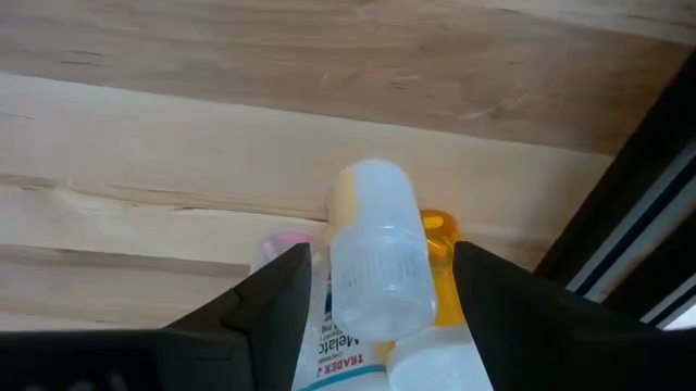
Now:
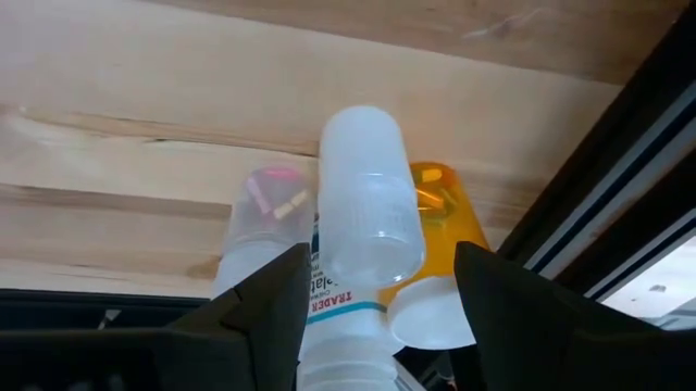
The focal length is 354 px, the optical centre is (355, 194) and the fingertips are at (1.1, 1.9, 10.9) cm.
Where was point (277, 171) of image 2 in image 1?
[291, 235]
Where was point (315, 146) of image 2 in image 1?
[326, 212]
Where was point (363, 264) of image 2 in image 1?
[375, 317]
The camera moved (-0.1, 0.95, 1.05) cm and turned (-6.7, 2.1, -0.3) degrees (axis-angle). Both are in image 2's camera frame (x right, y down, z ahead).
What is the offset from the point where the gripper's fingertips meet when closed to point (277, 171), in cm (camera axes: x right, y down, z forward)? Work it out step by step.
Same point in image 1: (291, 235)
Lens distortion: small
With the camera's turn undone = (291, 235) rotated by (6.7, -2.1, 0.3) degrees = (278, 193)
Parallax in y = 193 − 171 = 22 px
Pixels from centre = 193 − 194 = -1 px
Depth = (focal length × move down − pixels from centre × move ahead) / parallax = (354 × 0.95 − (-1) × 1.05) / 22 = (336.3 − (-1.05)) / 22 = 337.35 / 22 = 15.3 cm
Right of the camera = (x − centre x) × depth / focal length = (277 − 355) × 15.3 / 354 = -3.4 cm
Down from the camera = (y − centre y) × depth / focal length = (171 − 194) × 15.3 / 354 = -1.0 cm
From the fingertips = (right, down, depth) − fingertips = (-3.4, -1.0, 15.3) − (1.1, 1.9, 10.9) = (-4.5, -2.9, 4.4) cm
If I closed now, would that point be between the fingertips? no
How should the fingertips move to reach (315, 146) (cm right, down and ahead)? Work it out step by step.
Same point in image 1: (326, 212)
Lens distortion: small
With the camera's turn undone = (326, 212) rotated by (6.7, -2.1, 0.3) degrees = (313, 170)
Parallax in y = 170 − 146 = 24 px
Pixels from centre = 170 − 194 = -24 px
Depth = (focal length × move down − pixels from centre × move ahead) / parallax = (354 × 0.95 − (-24) × 1.05) / 24 = (336.3 − (-25.2)) / 24 = 361.5 / 24 = 15.1 cm
Right of the camera = (x − centre x) × depth / focal length = (315 − 355) × 15.1 / 354 = -1.7 cm
Down from the camera = (y − centre y) × depth / focal length = (146 − 194) × 15.1 / 354 = -2.0 cm
From the fingertips = (right, down, depth) − fingertips = (-1.7, -2.0, 15.1) − (1.1, 1.9, 10.9) = (-2.8, -3.9, 4.2) cm
If I closed now, would that point be between the fingertips? no
